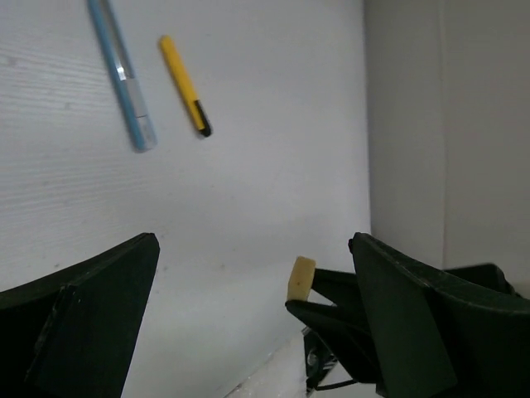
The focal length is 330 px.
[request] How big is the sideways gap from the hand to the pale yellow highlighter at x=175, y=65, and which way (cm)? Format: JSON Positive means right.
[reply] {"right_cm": -8.3}
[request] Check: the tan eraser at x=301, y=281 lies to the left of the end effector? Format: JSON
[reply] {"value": false}
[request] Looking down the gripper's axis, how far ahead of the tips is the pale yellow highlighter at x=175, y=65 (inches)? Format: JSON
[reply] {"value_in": 8.7}
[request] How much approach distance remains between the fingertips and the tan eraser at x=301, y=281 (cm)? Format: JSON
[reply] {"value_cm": 0.8}
